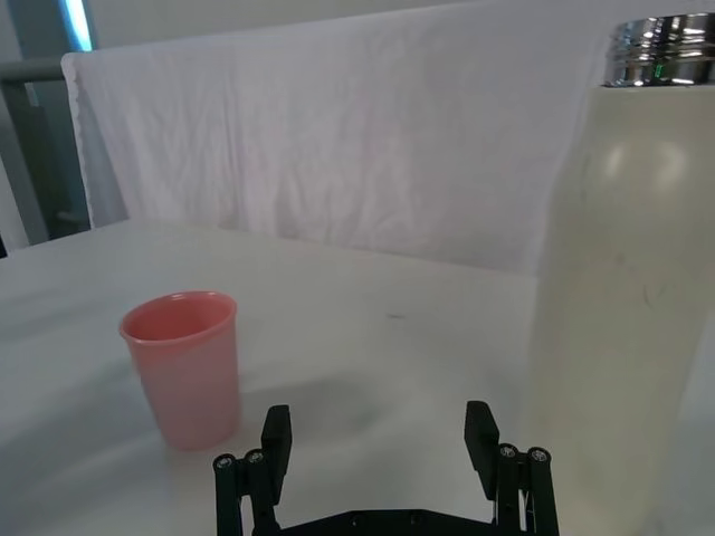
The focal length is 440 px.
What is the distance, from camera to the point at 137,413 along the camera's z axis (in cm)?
31.2

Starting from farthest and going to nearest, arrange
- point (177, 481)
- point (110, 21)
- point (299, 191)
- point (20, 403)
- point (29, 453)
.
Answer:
point (110, 21), point (299, 191), point (20, 403), point (29, 453), point (177, 481)

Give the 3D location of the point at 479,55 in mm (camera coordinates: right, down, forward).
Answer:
(141, -263, 523)

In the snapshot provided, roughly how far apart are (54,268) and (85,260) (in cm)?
4.2

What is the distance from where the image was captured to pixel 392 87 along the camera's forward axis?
1.931 feet

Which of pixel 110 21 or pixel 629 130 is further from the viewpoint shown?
pixel 110 21

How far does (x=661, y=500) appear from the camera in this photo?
0.230m

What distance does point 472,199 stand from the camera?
586 millimetres

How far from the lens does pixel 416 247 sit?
2.144 feet

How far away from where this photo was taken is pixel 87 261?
0.634 metres

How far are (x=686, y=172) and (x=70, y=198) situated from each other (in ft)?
5.313

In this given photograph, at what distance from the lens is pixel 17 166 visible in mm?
1253

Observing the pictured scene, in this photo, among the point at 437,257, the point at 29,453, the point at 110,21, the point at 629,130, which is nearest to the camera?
the point at 629,130

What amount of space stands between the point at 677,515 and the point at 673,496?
1.3cm

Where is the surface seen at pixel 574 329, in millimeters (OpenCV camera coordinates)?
(89, 23, 183)

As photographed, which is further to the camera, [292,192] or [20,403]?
[292,192]

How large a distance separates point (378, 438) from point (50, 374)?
0.281 meters

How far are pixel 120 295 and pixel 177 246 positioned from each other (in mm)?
186

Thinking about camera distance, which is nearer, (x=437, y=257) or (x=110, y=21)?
(x=437, y=257)

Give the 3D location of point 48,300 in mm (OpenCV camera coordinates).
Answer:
(-362, 30, 504)

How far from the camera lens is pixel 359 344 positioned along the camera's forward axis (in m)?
0.391

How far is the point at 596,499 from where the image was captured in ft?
0.654

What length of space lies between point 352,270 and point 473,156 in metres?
0.214
